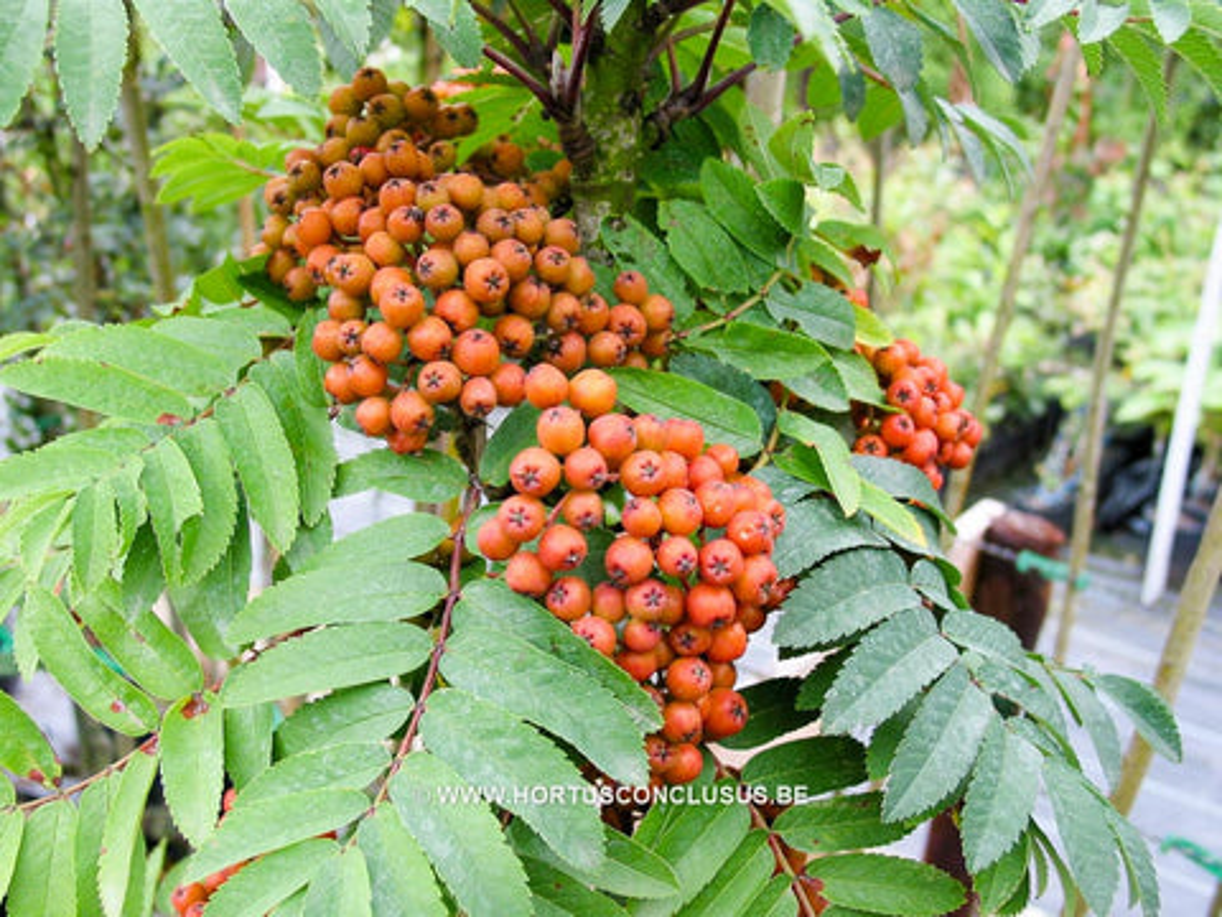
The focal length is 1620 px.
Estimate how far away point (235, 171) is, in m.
0.549
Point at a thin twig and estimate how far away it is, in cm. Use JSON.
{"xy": [441, 638], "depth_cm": 40.4}
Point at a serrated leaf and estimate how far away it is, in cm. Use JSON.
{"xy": [339, 599], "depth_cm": 40.2}
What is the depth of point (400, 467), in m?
0.437
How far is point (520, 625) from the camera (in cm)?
40.2
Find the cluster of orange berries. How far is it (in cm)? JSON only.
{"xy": [650, 554], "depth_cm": 39.9}
